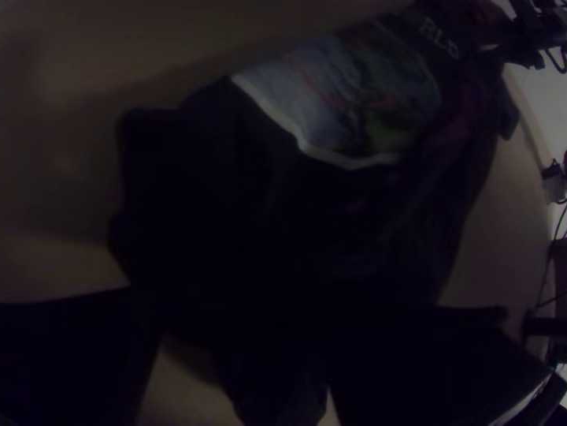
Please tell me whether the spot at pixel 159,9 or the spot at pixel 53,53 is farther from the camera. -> The spot at pixel 159,9.
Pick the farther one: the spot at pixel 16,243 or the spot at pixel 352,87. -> The spot at pixel 352,87.
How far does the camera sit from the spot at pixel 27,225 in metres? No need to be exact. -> About 0.11 m.
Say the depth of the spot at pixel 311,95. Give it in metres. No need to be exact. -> About 0.16 m.
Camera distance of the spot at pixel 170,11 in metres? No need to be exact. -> About 0.17 m.
